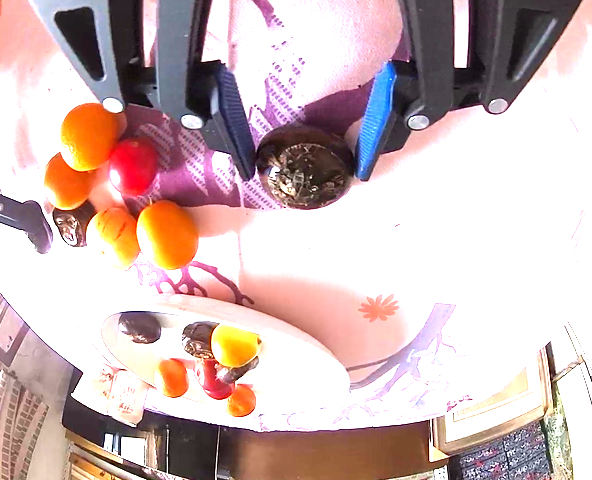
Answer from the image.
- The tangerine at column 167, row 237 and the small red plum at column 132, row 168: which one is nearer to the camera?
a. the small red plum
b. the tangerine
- a
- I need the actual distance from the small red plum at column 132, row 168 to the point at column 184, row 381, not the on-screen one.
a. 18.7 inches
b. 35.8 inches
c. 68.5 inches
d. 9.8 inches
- d
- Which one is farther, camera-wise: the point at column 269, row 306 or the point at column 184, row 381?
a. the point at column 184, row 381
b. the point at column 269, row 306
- a
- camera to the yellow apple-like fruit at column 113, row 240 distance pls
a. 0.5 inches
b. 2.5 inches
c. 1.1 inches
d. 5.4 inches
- d
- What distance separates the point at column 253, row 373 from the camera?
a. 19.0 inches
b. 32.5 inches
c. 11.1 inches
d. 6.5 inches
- c
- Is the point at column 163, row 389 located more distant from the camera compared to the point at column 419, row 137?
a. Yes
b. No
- a
